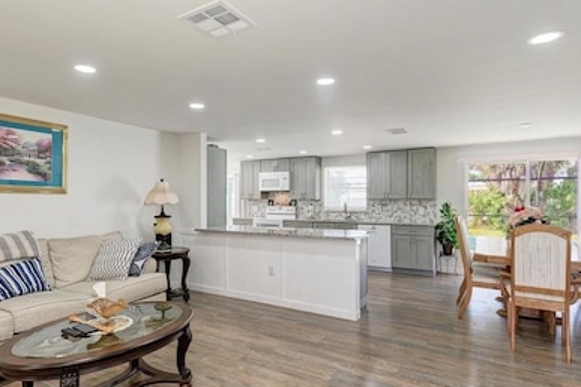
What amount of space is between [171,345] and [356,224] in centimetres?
474

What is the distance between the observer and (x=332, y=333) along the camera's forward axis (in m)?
3.65

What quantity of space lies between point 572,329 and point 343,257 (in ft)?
7.73

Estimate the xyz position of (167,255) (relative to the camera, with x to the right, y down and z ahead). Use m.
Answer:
(-1.51, 0.76, 4.43)

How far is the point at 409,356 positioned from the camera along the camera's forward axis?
10.4ft

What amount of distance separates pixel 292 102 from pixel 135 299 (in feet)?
8.26

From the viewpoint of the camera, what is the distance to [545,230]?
3.32 metres

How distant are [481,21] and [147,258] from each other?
364 cm

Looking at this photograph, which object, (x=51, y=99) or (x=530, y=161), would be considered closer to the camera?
(x=51, y=99)

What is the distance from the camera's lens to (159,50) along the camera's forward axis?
2359 millimetres

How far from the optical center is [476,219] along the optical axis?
685 centimetres

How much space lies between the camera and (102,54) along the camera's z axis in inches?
95.4

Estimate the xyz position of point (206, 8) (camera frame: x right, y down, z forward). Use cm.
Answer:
(-43, -92, 185)

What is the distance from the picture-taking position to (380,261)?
7.09 m

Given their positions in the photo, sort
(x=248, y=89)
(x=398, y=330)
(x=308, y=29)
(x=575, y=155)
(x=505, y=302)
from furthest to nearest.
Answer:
(x=575, y=155) > (x=505, y=302) > (x=398, y=330) > (x=248, y=89) > (x=308, y=29)

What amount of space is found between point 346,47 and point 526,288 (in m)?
2.65

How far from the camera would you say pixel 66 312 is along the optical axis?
115 inches

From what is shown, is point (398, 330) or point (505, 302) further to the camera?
point (505, 302)

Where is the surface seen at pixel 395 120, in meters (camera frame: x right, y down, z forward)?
(1.23, -0.87, 4.60)

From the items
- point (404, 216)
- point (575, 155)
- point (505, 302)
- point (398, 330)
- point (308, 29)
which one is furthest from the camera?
point (404, 216)

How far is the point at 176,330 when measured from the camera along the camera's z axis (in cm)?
234

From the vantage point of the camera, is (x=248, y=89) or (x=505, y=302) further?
(x=505, y=302)

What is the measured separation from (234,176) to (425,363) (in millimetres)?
7012
